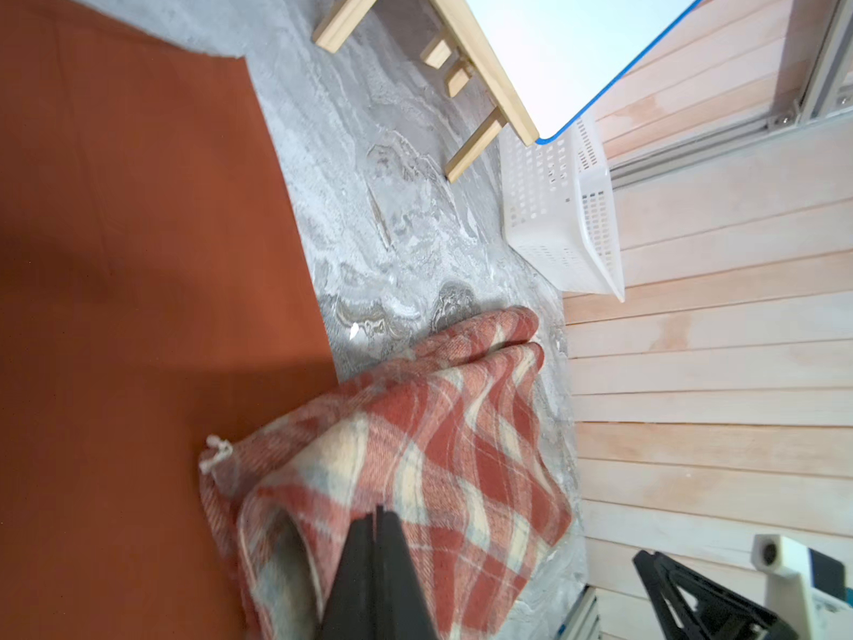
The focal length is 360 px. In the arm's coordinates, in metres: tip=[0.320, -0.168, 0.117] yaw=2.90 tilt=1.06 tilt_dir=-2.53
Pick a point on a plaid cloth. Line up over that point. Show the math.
Plaid cloth: at (455, 431)
Going straight down, the gripper lands at: (214, 488)
Offset right in the picture ≈ 0.175 m
Offset up in the picture ≈ 0.018 m
Picture right, in the arm's axes = (cos(yaw), sin(yaw)) = (cos(2.90), sin(2.90)) = (-0.971, 0.239)
Picture up, in the arm's axes = (-sin(yaw), cos(yaw)) = (-0.239, -0.971)
Move = offset right × picture right + offset up × picture up = 0.175 × (-0.971, 0.239) + 0.018 × (-0.239, -0.971) = (-0.174, 0.024) m
Goal = tip + move = (0.320, -0.168) + (-0.174, 0.024) = (0.146, -0.144) m
Distance to move = √((-0.174)² + 0.024²) = 0.176 m
Lined up before the move (within 0.02 m)? 0.176 ≥ 0.02, so no
